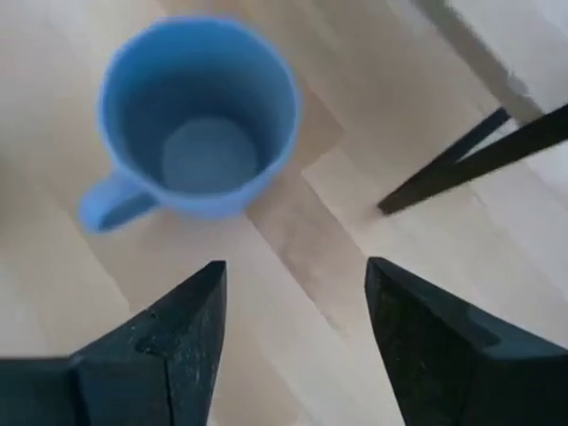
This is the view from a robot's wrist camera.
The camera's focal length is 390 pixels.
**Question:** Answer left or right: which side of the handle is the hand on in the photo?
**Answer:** right

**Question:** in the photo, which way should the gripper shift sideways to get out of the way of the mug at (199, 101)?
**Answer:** right

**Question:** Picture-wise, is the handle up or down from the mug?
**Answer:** down

